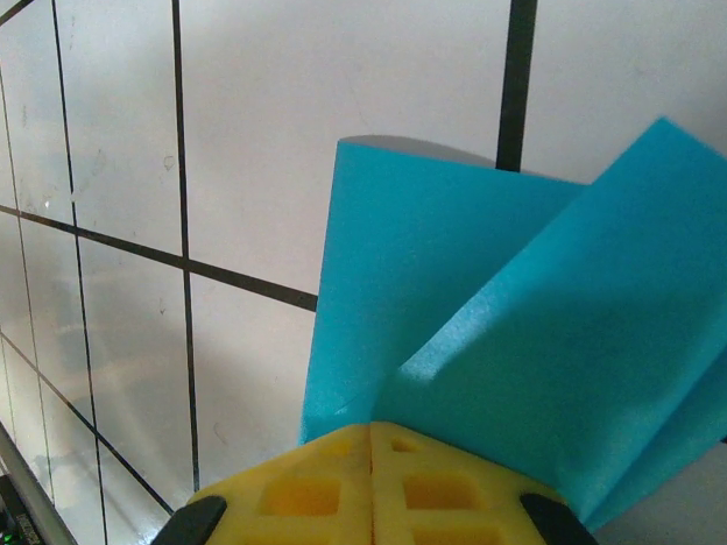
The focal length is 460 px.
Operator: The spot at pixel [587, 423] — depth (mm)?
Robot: 62 mm
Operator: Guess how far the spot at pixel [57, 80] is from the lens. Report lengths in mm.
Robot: 194 mm
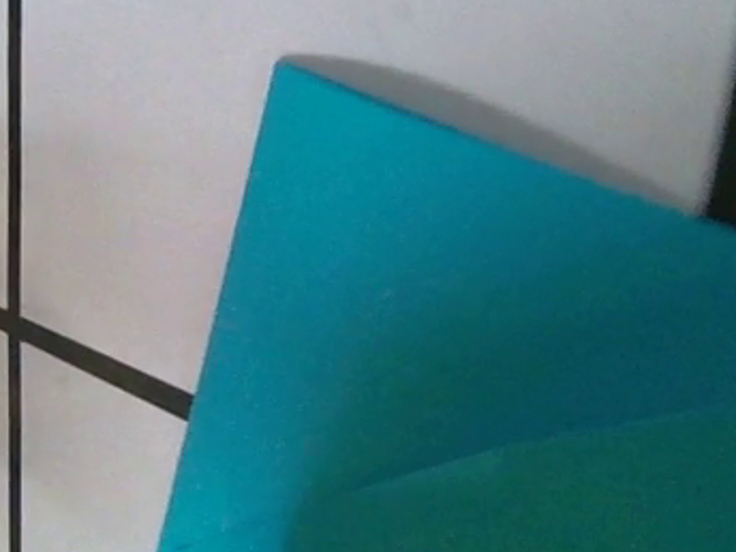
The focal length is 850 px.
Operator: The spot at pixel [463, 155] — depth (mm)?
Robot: 76 mm
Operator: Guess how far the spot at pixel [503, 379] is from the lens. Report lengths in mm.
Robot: 74 mm
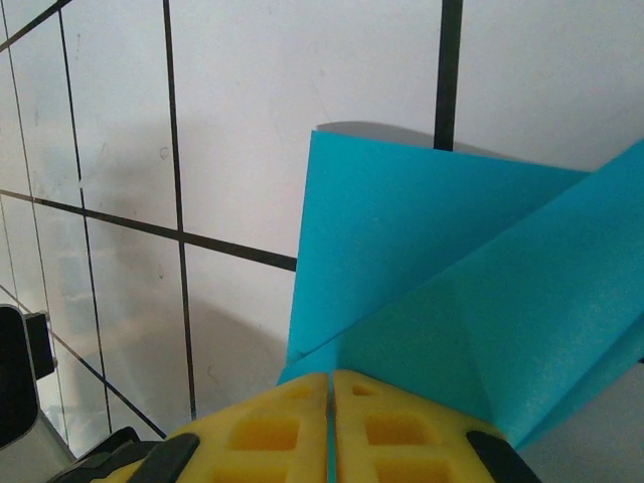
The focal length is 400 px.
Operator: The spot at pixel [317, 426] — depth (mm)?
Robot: 66 mm
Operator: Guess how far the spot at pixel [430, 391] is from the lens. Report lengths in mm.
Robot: 76 mm
